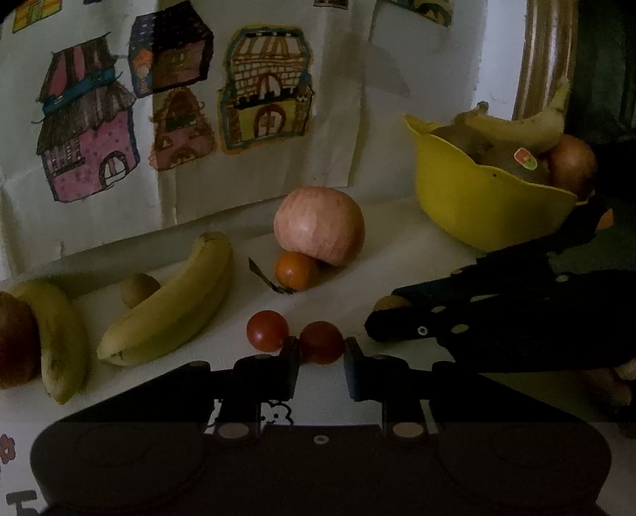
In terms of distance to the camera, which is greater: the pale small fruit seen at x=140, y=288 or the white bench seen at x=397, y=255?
white bench
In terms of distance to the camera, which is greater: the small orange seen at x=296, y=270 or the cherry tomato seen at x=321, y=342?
small orange
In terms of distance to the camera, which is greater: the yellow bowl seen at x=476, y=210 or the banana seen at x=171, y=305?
yellow bowl
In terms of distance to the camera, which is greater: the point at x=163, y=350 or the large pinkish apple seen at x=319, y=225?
large pinkish apple seen at x=319, y=225
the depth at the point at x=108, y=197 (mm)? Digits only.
167
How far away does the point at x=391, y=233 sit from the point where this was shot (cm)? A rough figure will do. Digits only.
28
